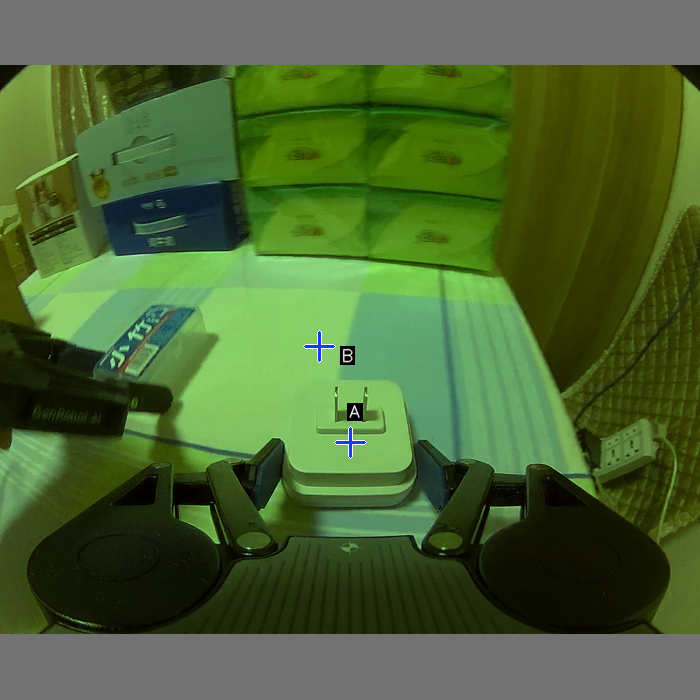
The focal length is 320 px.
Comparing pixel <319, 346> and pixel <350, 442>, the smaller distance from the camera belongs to pixel <350, 442>.
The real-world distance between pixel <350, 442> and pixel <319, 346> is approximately 12.4 centimeters.
